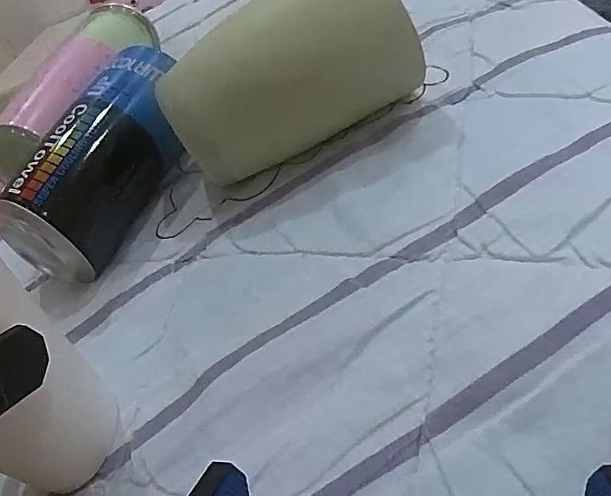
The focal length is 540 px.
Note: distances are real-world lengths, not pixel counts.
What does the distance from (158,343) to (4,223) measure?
0.099 metres

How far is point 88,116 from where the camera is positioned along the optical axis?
0.235 meters

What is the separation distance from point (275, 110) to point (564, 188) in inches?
4.61

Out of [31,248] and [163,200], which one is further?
[163,200]

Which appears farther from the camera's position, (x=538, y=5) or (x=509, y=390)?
(x=538, y=5)

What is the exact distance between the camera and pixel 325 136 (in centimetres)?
23.8

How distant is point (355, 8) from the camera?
20.4cm

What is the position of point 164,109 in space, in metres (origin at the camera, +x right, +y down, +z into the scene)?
(-0.060, -0.059, 0.217)

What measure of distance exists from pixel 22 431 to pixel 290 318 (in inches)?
3.96

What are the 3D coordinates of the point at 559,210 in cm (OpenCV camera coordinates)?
(9.0, -1.6, 17.8)

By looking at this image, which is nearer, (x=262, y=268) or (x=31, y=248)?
(x=262, y=268)

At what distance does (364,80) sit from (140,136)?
0.107 meters

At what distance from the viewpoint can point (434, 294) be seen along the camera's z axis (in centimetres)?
17.3

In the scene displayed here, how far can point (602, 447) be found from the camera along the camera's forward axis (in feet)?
0.419

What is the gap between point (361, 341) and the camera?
0.171m

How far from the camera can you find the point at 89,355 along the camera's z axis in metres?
0.216

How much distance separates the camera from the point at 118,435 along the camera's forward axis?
0.185 m
